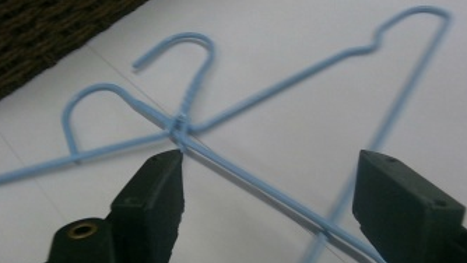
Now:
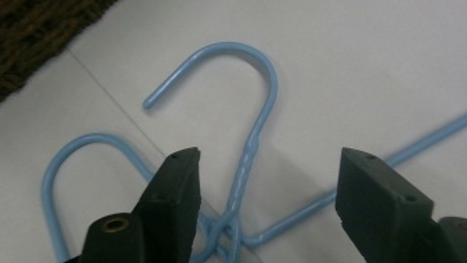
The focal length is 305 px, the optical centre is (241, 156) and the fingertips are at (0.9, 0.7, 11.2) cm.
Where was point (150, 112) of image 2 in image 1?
[136, 72]
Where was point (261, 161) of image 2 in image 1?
[204, 91]
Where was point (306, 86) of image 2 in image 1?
[234, 53]
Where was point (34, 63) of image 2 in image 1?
[65, 49]
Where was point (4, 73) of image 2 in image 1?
[46, 51]
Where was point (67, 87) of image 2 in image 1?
[84, 63]
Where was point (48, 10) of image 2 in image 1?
[78, 16]
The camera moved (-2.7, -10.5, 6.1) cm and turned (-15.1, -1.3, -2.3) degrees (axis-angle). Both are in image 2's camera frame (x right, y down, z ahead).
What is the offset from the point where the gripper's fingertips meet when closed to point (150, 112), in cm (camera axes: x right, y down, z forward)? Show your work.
Same point in image 1: (136, 72)
Lens distortion: small
Corrected for the turn = (136, 72) rotated by (15.1, 1.3, 2.3) degrees = (137, -27)
Disparity in y = -27 - 112 = -139 px
Pixels from centre = -27 - 156 = -183 px
Depth = (focal length * move down - pixels from centre * move ahead) / disparity = (305 * (-10.5) - (-183) * 6.1) / (-139) = (-3202.5 - (-1116.3)) / (-139) = -2086.2 / (-139) = 15.0 cm
Right of the camera = (x - centre x) * depth / focal length = (150 - 241) * 15.0 / 305 = -4.5 cm
Down from the camera = (y - centre y) * depth / focal length = (112 - 156) * 15.0 / 305 = -2.2 cm
Offset = (right, down, depth) - fingertips = (-4.5, -2.2, 15.0) - (0.9, 0.7, 11.2) = (-5.4, -2.9, 3.8) cm
If I closed now, would that point be between the fingertips? no
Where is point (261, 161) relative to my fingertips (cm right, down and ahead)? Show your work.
Same point in image 1: (204, 91)
Lens distortion: small
Corrected for the turn = (204, 91) rotated by (15.1, 1.3, 2.3) degrees = (212, -1)
Disparity in y = -1 - 161 = -162 px
Pixels from centre = -1 - 156 = -157 px
Depth = (focal length * move down - pixels from centre * move ahead) / disparity = (305 * (-10.5) - (-157) * 6.1) / (-162) = (-3202.5 - (-957.7)) / (-162) = -2244.8 / (-162) = 13.9 cm
Right of the camera = (x - centre x) * depth / focal length = (261 - 241) * 13.9 / 305 = 0.9 cm
Down from the camera = (y - centre y) * depth / focal length = (161 - 156) * 13.9 / 305 = 0.2 cm
Offset = (right, down, depth) - fingertips = (0.9, 0.2, 13.9) - (0.9, 0.7, 11.2) = (0.0, -0.5, 2.7) cm
If I closed now, would that point be between the fingertips? no
